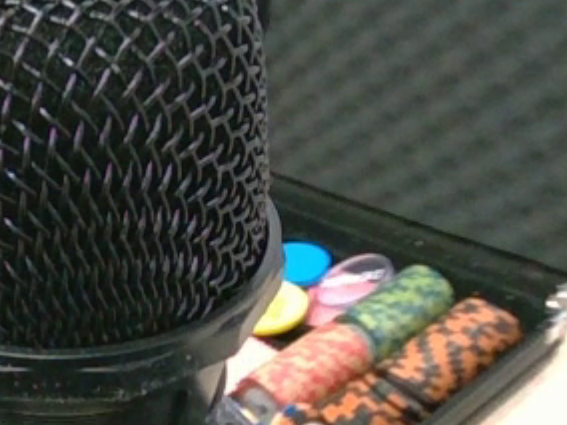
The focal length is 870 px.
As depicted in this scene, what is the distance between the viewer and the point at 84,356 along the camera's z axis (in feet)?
0.27

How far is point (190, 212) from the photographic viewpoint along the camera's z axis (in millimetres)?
85

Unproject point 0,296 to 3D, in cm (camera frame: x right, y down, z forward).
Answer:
(-2.7, 0.8, 8.0)

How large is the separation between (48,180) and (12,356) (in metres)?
0.02

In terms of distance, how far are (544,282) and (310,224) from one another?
163mm

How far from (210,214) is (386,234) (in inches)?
20.79

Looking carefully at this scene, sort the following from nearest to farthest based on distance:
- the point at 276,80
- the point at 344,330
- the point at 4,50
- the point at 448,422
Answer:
the point at 4,50 → the point at 448,422 → the point at 344,330 → the point at 276,80

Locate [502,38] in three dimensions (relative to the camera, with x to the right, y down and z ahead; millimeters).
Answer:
(128, -104, 574)

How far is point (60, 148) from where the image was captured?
76 mm

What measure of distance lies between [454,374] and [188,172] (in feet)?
1.38

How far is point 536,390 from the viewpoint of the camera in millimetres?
523

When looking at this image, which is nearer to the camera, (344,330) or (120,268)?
(120,268)

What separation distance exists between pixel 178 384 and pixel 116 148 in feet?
0.09

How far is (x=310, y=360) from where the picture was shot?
48.0 centimetres

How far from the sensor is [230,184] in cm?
8.8

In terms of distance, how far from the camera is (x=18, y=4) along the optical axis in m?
0.07

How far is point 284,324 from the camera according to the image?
1.791ft

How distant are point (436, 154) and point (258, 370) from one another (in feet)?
0.68

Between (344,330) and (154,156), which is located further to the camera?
(344,330)

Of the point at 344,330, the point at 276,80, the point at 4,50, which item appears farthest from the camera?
the point at 276,80

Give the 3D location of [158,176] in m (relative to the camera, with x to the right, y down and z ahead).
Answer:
(-0.012, -0.003, 0.081)

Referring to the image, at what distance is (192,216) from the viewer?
0.09 metres
